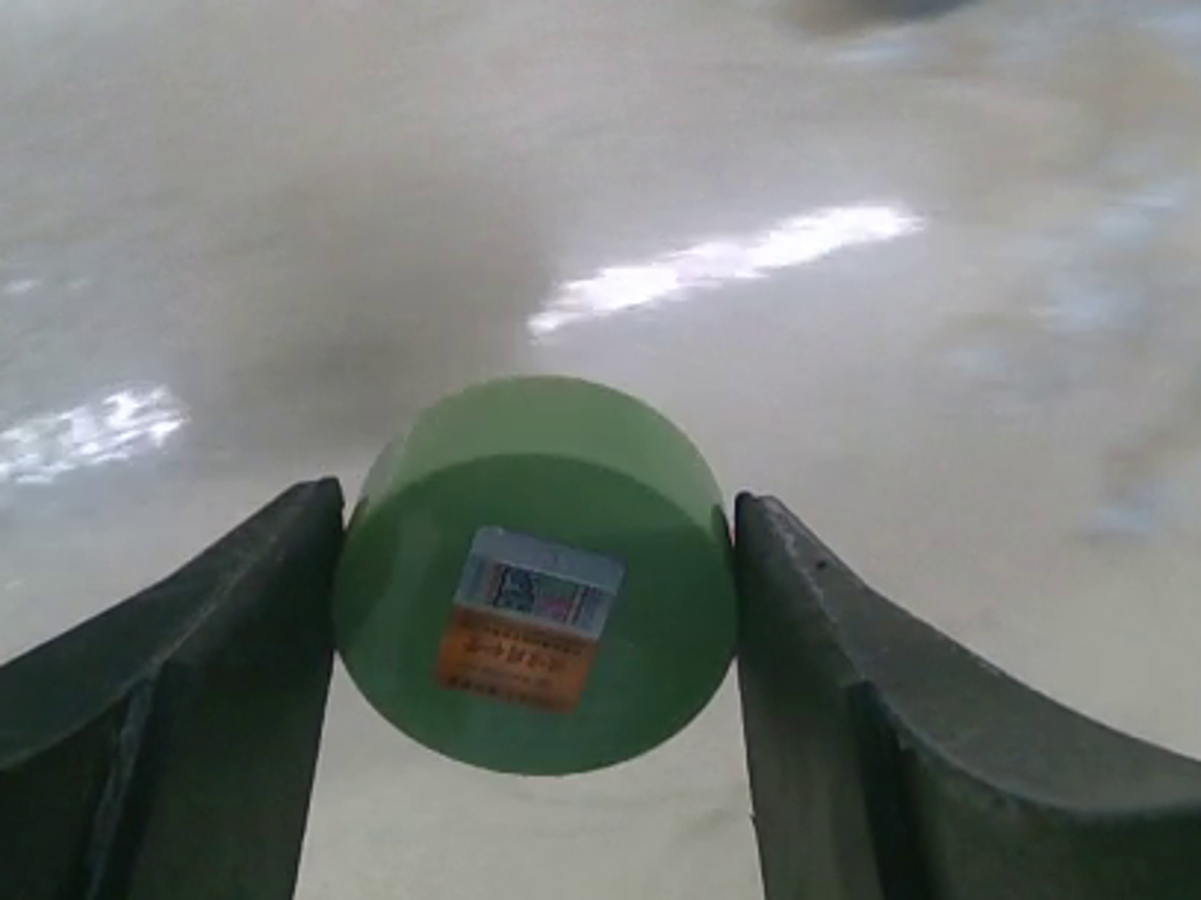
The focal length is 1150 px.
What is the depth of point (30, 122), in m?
0.18
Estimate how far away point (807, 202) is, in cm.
21.0
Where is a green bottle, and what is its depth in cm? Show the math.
Pixel: (532, 600)
Endpoints: (535, 379), (535, 774)
Span in pixels = 774 - 379 = 395 px
Actual span: about 4.8 cm
Distance = focal length * actual span / span in pixels = 1150 * 4.8 / 395 = 14.0 cm
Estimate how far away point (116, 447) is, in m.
0.19
